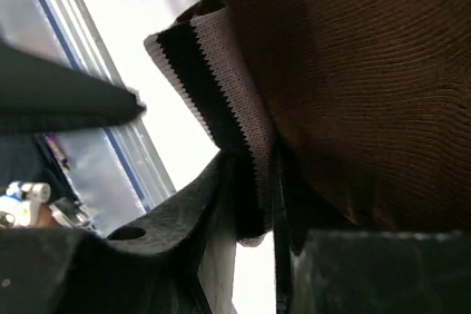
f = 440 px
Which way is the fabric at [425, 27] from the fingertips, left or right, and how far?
Should be 3.2 centimetres right.

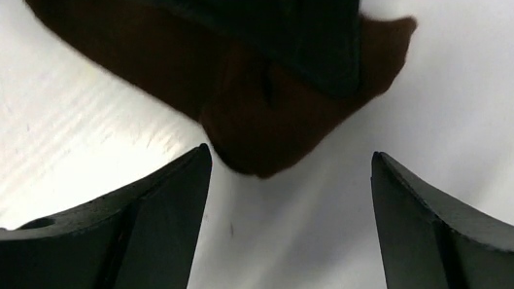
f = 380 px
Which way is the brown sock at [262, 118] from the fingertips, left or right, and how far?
Should be 1.3 centimetres left.

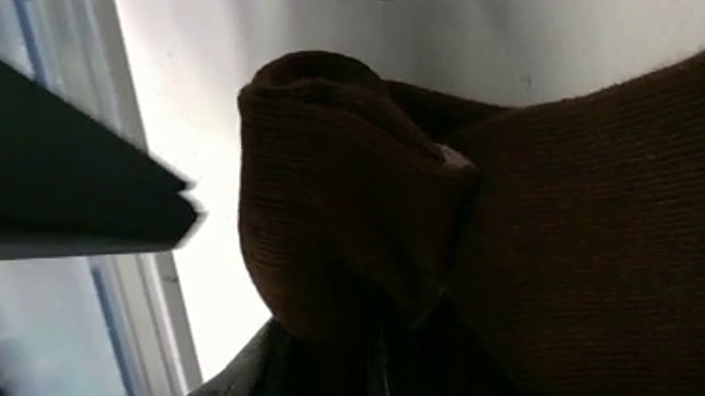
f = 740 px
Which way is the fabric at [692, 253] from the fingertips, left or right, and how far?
Should be 4.9 centimetres right.

